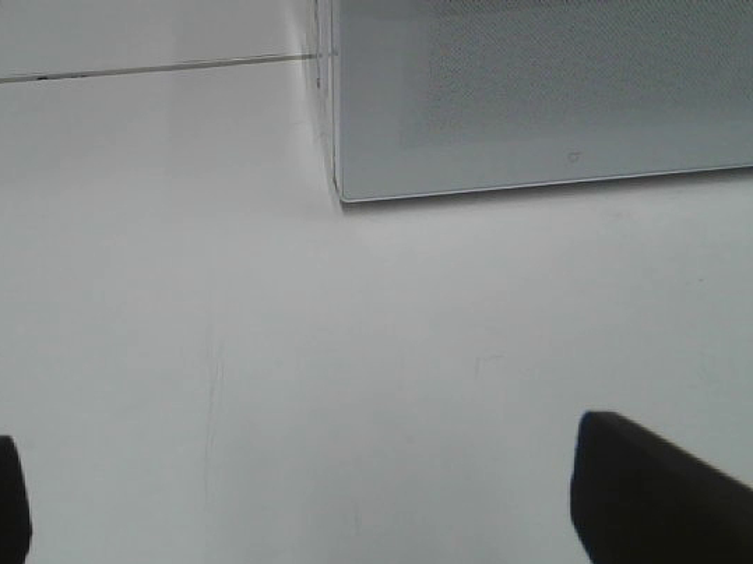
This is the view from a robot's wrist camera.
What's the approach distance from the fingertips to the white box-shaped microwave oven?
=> It's 38.6 centimeters.
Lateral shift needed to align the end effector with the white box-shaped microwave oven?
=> 10.5 centimeters right, more or less.
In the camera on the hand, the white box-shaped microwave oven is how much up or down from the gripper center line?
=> Approximately 3.8 centimeters up.
